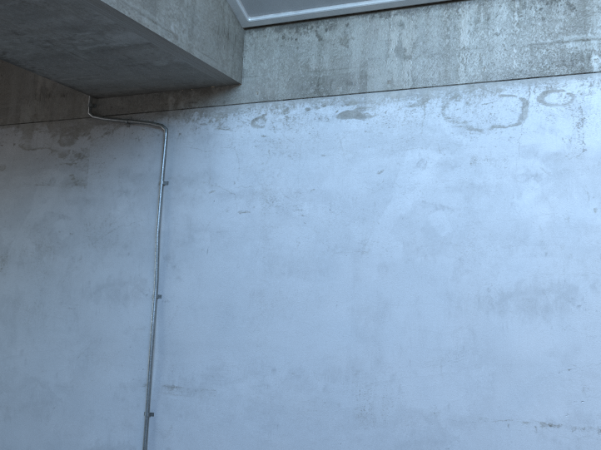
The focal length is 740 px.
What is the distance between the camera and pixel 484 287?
12.2ft

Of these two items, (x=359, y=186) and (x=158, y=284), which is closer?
(x=359, y=186)

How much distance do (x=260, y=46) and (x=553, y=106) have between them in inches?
69.4

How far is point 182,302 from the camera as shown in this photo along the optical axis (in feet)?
14.6

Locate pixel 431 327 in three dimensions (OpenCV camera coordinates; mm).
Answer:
(679, 529, 3800)

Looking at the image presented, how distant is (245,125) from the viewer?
14.5 ft

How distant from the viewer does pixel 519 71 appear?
3.77 meters

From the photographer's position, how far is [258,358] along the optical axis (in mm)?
4199

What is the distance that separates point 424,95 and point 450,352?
1.38 m

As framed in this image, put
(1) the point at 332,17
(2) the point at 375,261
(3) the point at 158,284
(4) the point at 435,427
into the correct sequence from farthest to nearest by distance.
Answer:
1. (3) the point at 158,284
2. (1) the point at 332,17
3. (2) the point at 375,261
4. (4) the point at 435,427

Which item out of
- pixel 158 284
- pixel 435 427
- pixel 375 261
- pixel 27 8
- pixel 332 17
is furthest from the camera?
pixel 158 284

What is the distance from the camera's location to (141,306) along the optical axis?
4579 mm

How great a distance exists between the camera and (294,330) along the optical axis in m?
4.13

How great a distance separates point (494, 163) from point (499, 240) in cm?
40

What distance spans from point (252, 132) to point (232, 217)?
0.52 metres

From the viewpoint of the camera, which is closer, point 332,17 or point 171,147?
point 332,17

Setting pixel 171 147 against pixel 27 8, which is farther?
pixel 171 147

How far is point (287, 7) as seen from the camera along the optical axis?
4300 millimetres

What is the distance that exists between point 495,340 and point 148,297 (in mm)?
2114

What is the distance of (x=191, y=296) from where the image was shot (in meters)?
4.44

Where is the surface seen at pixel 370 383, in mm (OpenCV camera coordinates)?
(373, 840, 3901)

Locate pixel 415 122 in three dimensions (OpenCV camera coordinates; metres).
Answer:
(0.63, -0.56, 3.97)

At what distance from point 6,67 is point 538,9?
12.0 ft
